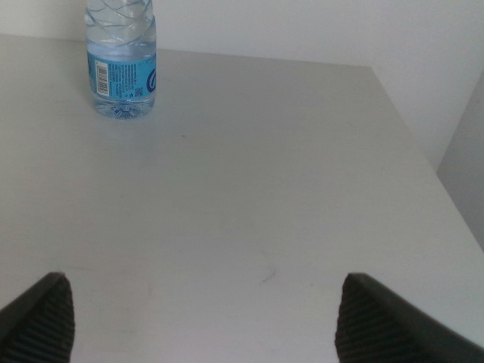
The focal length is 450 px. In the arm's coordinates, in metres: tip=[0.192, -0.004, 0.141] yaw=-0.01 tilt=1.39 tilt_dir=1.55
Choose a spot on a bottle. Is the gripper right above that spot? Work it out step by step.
Bottle: at (120, 19)
Where the gripper would land: below the image
Gap right in the image ≈ -0.062 m
Gap up in the image ≈ 0.334 m
Image right, in the arm's axes = (cos(yaw), sin(yaw)) = (cos(-0.01), sin(-0.01)) = (1.000, -0.010)
Image up, in the arm's axes = (-sin(yaw), cos(yaw)) = (0.010, 1.000)
Move = gap right · image right + gap up · image up = -0.062 · (1.000, -0.010) + 0.334 · (0.010, 1.000) = (-0.059, 0.335) m
Goal = tip + move = (0.192, -0.004) + (-0.059, 0.335) = (0.133, 0.331) m
Distance to move = √((-0.059)² + 0.335²) = 0.340 m
Lined up (within 0.02 m)? 0.340 ≥ 0.02, so no
